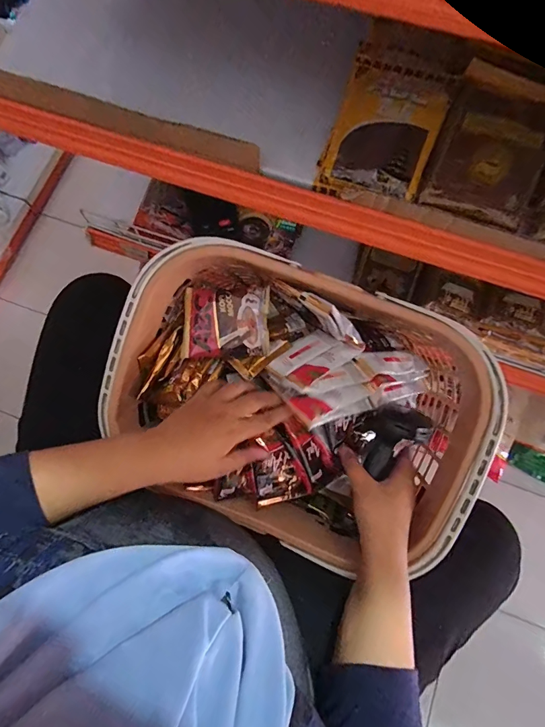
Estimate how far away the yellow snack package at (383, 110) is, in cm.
35.6
